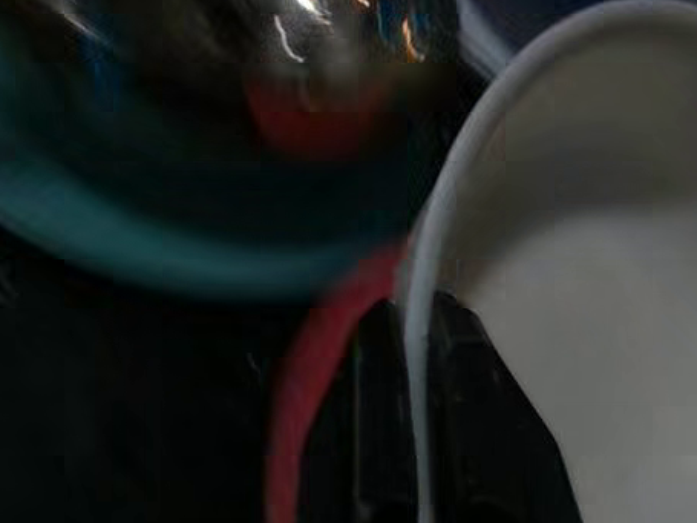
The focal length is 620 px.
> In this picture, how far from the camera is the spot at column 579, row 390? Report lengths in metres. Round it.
0.14 metres
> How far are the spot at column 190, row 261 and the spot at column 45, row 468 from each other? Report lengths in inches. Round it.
3 inches
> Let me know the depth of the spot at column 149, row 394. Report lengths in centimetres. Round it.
21 centimetres
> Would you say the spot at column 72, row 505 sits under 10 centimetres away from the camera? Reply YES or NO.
NO
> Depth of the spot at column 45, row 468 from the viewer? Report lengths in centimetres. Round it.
18 centimetres
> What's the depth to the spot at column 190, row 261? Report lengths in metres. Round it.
0.23 metres
